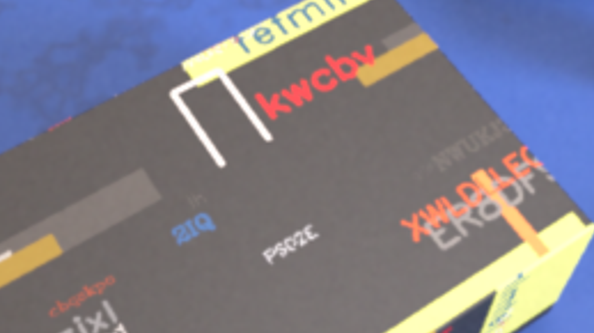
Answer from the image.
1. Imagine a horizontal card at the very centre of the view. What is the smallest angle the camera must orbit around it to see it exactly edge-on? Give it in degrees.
60°
